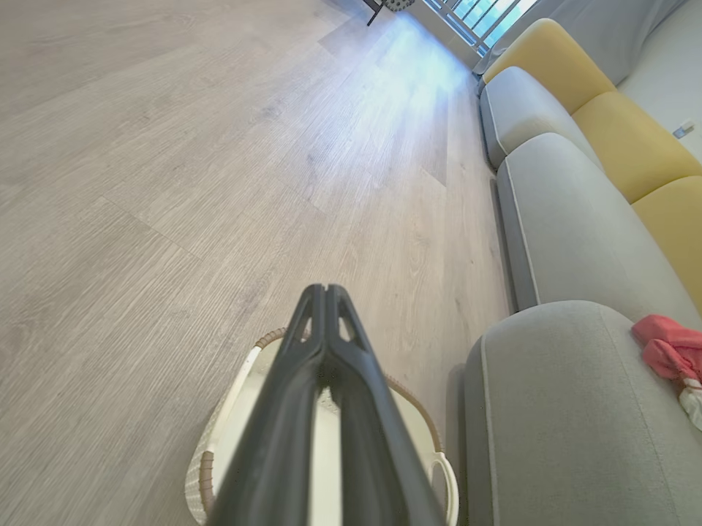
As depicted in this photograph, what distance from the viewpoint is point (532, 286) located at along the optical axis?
3.610 ft

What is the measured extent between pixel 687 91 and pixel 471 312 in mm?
2464

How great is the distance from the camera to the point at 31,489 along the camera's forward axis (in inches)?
13.28

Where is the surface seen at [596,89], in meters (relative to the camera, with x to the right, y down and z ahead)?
(1.677, -1.190, 2.423)

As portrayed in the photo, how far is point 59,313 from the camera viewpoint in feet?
1.420

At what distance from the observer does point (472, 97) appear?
2.585m

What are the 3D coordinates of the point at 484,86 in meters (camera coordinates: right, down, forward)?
(0.989, -1.317, 2.640)

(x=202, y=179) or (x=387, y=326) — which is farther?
(x=387, y=326)

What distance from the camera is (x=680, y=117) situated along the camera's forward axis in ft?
7.016

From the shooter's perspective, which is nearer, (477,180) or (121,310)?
(121,310)

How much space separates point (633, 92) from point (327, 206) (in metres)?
2.998

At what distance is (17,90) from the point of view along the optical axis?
1.801ft

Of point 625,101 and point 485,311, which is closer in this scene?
point 485,311

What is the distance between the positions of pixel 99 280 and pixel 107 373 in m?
0.133

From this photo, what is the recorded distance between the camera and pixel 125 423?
0.418m

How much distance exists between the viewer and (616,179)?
1854mm

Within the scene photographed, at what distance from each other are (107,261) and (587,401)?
724mm

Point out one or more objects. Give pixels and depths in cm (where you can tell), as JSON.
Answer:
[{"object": "seat", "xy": [563, 410], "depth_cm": 54.2}, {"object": "basket", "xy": [270, 339]}]
